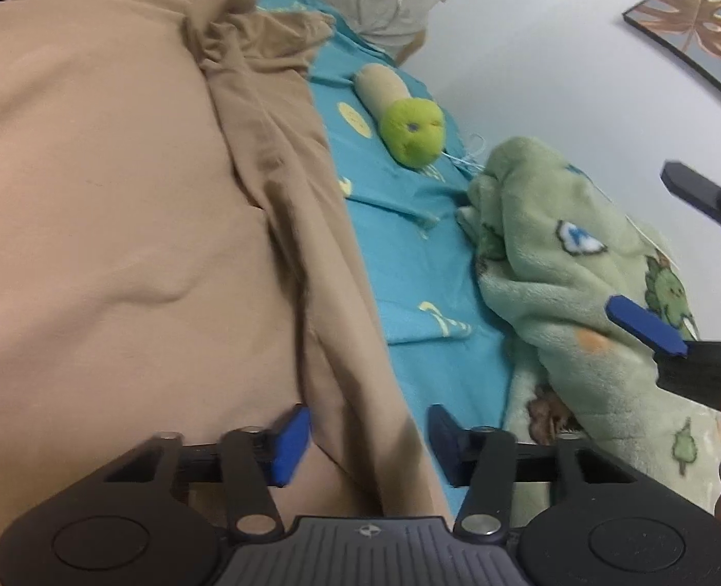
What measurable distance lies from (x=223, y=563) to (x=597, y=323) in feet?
1.38

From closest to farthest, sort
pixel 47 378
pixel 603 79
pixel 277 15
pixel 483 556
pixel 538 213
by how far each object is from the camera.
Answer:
pixel 483 556 → pixel 47 378 → pixel 277 15 → pixel 538 213 → pixel 603 79

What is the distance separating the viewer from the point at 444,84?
140.4cm

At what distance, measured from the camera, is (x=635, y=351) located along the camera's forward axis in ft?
1.12

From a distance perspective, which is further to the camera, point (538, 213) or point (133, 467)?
point (538, 213)

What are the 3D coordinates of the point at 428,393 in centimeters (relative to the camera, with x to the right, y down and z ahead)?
(5.7, 8.3, 30.7)

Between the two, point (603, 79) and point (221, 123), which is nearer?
point (221, 123)

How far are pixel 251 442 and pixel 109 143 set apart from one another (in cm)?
18.9

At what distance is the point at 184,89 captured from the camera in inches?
9.56

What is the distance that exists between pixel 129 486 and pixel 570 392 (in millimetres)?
414

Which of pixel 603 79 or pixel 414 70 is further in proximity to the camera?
pixel 414 70

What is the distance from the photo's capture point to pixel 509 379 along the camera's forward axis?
0.43 m

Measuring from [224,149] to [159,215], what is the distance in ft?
0.29

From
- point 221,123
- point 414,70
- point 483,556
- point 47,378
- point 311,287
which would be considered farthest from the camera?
point 414,70

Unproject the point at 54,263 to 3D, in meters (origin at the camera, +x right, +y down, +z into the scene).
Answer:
(-0.126, -0.015, 0.121)

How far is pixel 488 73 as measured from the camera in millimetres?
1272

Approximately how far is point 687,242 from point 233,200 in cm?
99.1

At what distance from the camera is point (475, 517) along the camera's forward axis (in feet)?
0.20

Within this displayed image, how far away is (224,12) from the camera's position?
11.69 inches

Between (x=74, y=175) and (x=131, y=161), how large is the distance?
1.55 inches

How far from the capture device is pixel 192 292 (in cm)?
17.4

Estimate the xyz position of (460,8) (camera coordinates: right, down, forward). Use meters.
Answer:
(0.359, -1.066, 1.104)

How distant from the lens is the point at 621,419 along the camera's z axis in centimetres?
31.0
